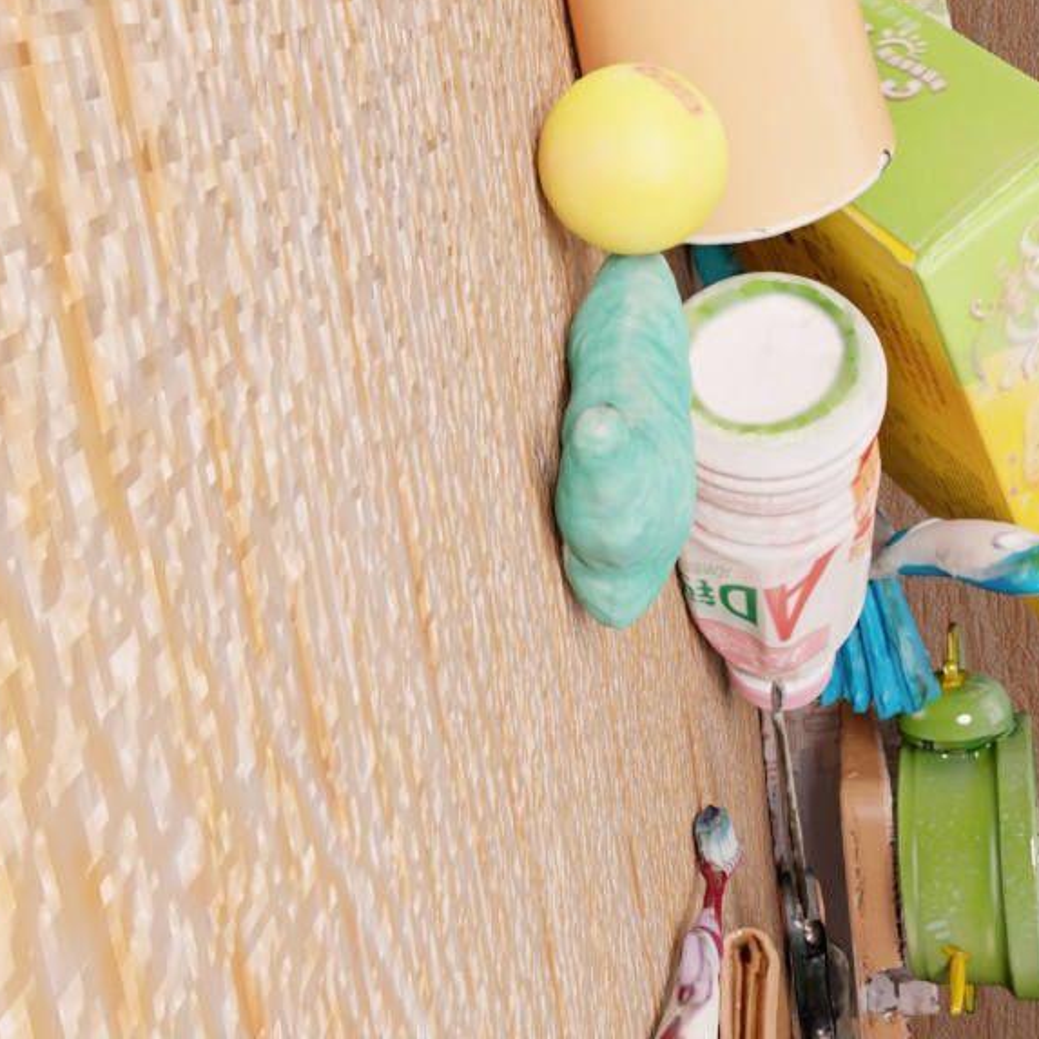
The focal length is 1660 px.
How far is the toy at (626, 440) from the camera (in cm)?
36.0
